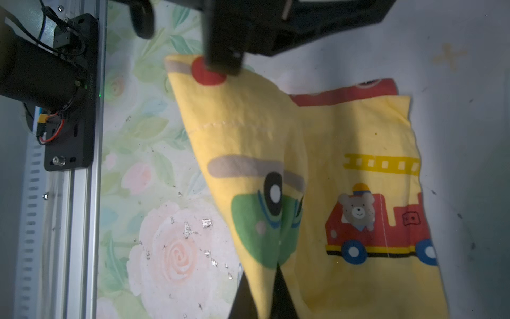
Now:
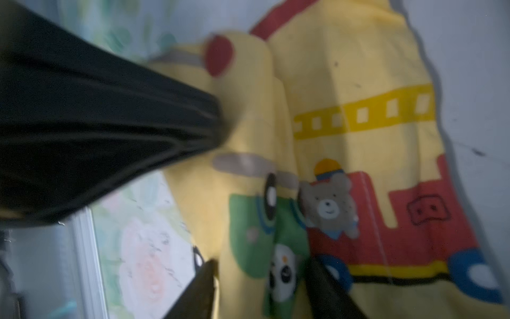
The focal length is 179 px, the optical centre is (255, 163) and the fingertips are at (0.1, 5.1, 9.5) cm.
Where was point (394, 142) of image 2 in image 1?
[400, 182]
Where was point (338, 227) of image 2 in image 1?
[363, 224]
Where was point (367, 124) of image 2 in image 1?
[387, 169]
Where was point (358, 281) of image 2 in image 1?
[370, 255]
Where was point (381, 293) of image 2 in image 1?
[382, 262]
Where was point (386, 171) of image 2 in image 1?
[393, 196]
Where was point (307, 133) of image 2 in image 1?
[352, 166]
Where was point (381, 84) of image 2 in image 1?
[398, 152]
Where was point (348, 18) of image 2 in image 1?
[384, 113]
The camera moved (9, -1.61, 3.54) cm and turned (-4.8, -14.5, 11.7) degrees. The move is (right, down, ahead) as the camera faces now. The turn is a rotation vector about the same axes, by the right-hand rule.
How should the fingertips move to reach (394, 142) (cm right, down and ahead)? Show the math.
Match in image 1: (400, 182)
Lens distortion: small
With the camera's turn undone = (400, 182) rotated by (4.8, 14.5, -11.7) degrees = (497, 126)
Parallax in x = 497 - 394 = 103 px
Pixels from centre = 497 - 255 = 242 px
Depth = (focal length * move right - pixels from centre * move ahead) / parallax = (179 * 9 - 242 * 3.54) / 103 = (1611 - 856.68) / 103 = 754.32 / 103 = 7.3 cm
Right of the camera = (x - centre x) * depth / focal length = (394 - 255) * 7.3 / 179 = 5.7 cm
Down from the camera = (y - centre y) * depth / focal length = (142 - 163) * 7.3 / 179 = -0.9 cm
Offset = (right, down, depth) - fingertips = (5.7, -0.9, 7.3) - (0.1, 5.1, 9.5) = (5.6, -6.0, -2.2) cm
Would closing now pinch that exact spot? no
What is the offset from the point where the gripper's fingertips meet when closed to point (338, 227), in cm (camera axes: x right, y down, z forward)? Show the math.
Match in image 1: (363, 224)
Lens distortion: small
With the camera's turn undone = (363, 224) rotated by (4.8, 14.5, -11.7) degrees = (446, 187)
Parallax in x = 446 - 338 = 108 px
Pixels from centre = 446 - 255 = 191 px
Depth = (focal length * move right - pixels from centre * move ahead) / parallax = (179 * 9 - 191 * 3.54) / 108 = (1611 - 676.14) / 108 = 934.86 / 108 = 8.7 cm
Right of the camera ~ 4.0 cm
Down from the camera ~ 2.9 cm
Offset = (right, down, depth) - fingertips = (4.0, 2.9, 8.7) - (0.1, 5.1, 9.5) = (3.9, -2.2, -0.8) cm
Would closing now pinch that exact spot? no
